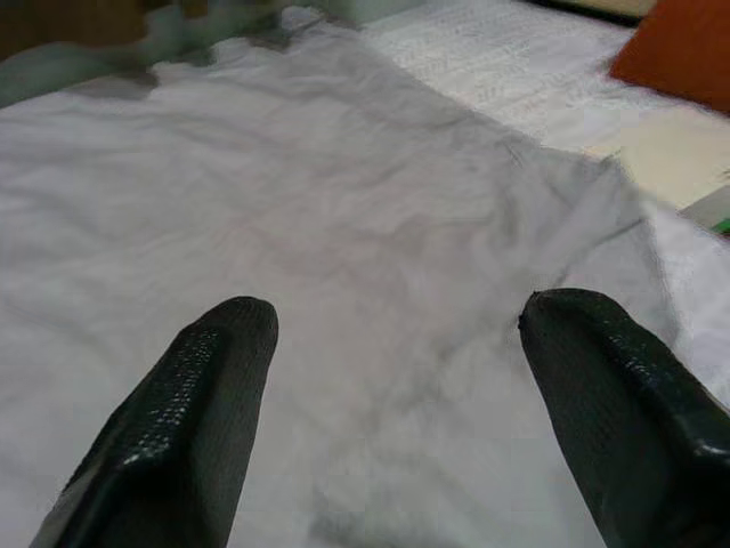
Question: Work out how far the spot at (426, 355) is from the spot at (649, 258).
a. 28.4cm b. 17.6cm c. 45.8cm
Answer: a

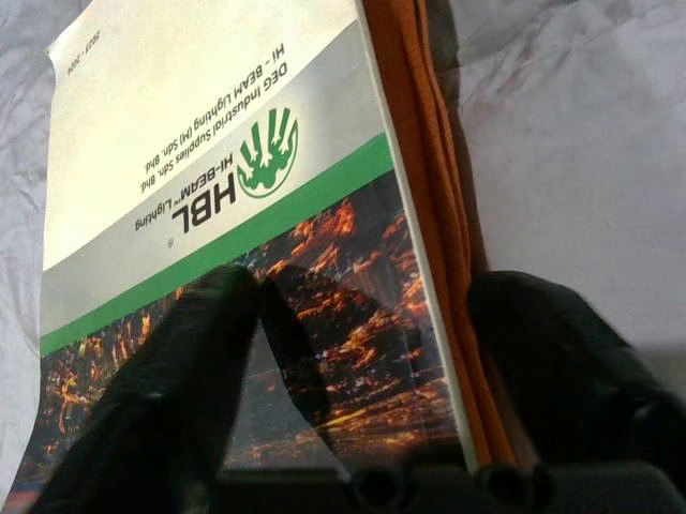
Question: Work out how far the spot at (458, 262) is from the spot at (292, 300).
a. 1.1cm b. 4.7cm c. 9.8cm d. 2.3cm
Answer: b

